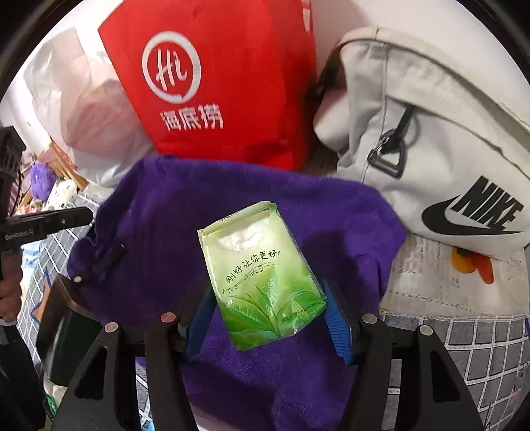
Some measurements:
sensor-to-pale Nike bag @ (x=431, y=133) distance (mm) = 106
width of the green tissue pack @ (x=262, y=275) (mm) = 49
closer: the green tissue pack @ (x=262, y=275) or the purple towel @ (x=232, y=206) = green tissue pack
